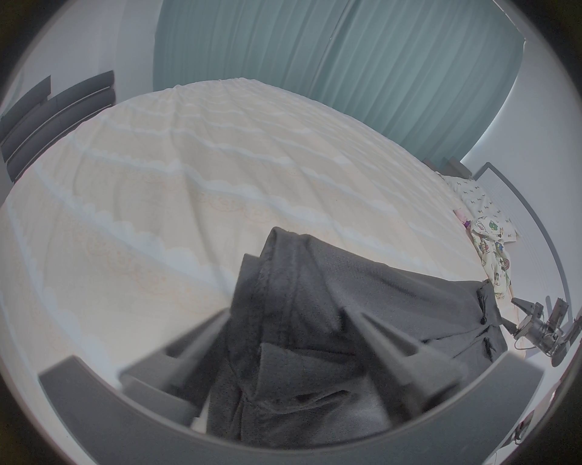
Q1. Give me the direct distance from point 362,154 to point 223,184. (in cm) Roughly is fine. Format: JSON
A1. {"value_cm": 34}

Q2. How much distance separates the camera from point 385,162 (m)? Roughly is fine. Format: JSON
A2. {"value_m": 0.38}

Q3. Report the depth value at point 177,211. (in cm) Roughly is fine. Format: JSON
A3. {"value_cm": 10}

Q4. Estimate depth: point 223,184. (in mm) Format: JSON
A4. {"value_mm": 135}

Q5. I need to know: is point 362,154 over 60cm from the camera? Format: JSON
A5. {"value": false}

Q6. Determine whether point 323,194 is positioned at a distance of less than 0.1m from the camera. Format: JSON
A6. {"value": false}

